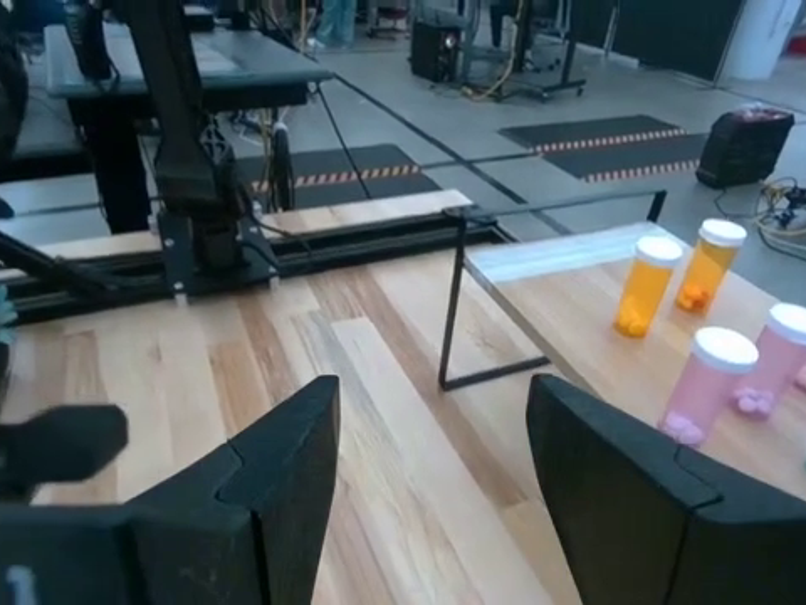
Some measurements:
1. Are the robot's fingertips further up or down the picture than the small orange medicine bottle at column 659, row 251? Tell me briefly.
The robot's fingertips are further down in the picture.
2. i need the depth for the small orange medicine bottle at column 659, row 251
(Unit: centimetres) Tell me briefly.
Depth: 33 cm.
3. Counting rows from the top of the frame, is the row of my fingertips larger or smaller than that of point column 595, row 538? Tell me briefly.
The row number is smaller for the fingertips.
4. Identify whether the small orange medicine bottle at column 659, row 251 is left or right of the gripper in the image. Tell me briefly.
I'm going with right.
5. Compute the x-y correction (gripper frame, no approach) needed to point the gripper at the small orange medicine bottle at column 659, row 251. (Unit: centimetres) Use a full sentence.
It's 15 cm right and 3 cm down in the gripper's frame.
